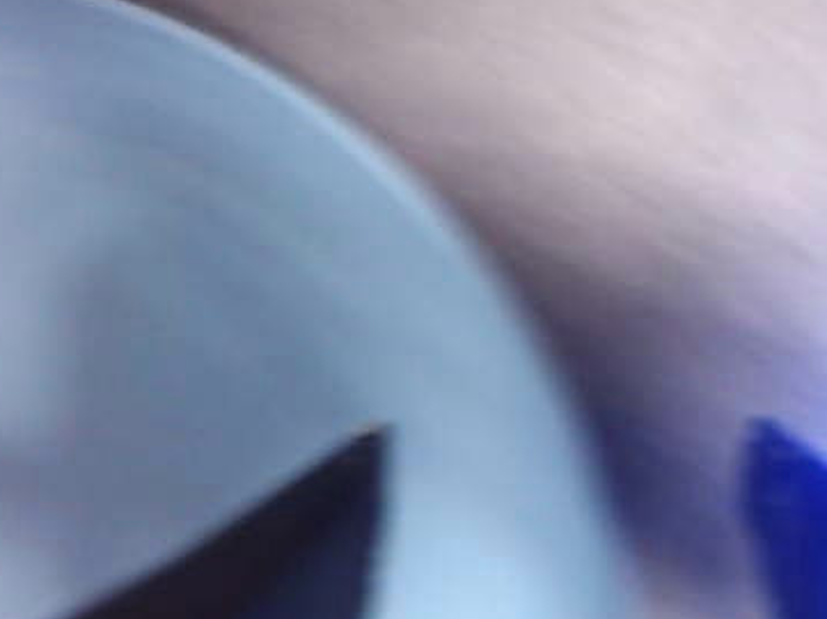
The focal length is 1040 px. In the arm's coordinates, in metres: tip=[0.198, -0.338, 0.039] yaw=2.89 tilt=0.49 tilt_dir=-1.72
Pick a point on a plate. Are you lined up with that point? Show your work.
Plate: at (97, 361)
Spot straight below the gripper: (580, 444)
Error right in the image ≈ -0.076 m
Error up in the image ≈ 0.015 m
Image right, in the arm's axes = (cos(yaw), sin(yaw)) = (cos(2.89), sin(2.89)) = (-0.969, 0.249)
Image up, in the arm's axes = (-sin(yaw), cos(yaw)) = (-0.249, -0.969)
Move = error right * image right + error up * image up = -0.076 * (-0.969, 0.249) + 0.015 * (-0.249, -0.969) = (0.070, -0.033) m
Target = tip + move = (0.198, -0.338) + (0.070, -0.033) = (0.268, -0.371) m
Length of the move = sqrt(0.070^2 + (-0.033)^2) = 0.077 m
Lined up (within 0.02 m)? 0.077 >= 0.02, so no
